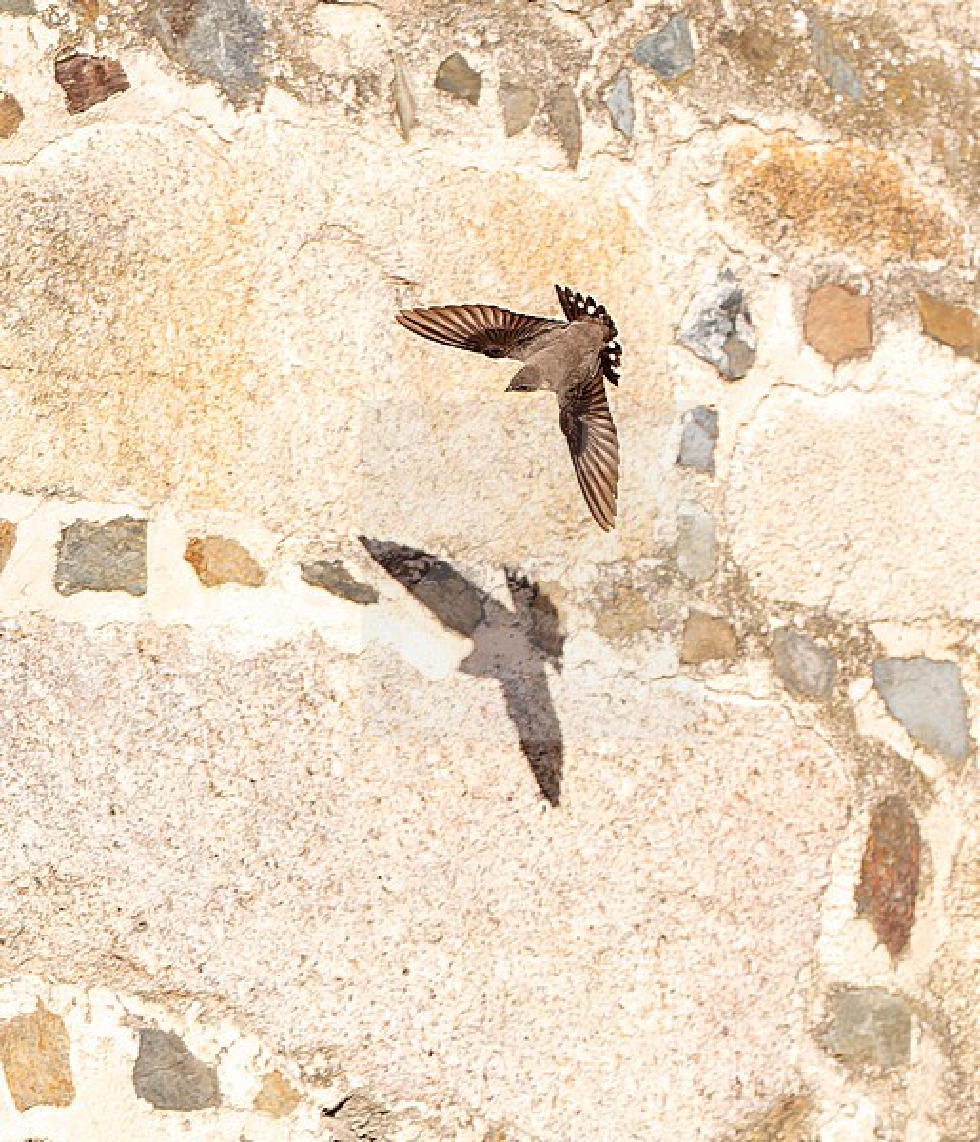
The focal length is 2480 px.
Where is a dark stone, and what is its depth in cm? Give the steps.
Location: (891, 872)
Edges: (891, 956), (893, 796)
Span in the image = sqrt((893 - 891)^2 + (956 - 796)^2) = 160 px
Real span ≈ 13.3 cm
Distance from the camera = focal length * real span / span in the image = 2480 * 13.3 / 160 = 206.2 cm
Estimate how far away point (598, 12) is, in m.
2.10
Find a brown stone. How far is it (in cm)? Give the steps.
Location: (836, 200)
Edges: (727, 170), (960, 235)
Span in the image = sqrt((960 - 727)^2 + (235 - 170)^2) = 242 px
Real span ≈ 20.9 cm
Distance from the camera = focal length * real span / span in the image = 2480 * 20.9 / 242 = 214.2 cm
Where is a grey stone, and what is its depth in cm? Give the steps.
Location: (720, 328)
Edges: (712, 286), (731, 379)
Span in the image = sqrt((731 - 712)^2 + (379 - 286)^2) = 95 px
Real span ≈ 8.0 cm
Distance from the camera = focal length * real span / span in the image = 2480 * 8.0 / 95 = 208.8 cm
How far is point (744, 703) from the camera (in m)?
2.03
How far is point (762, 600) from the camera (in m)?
2.06
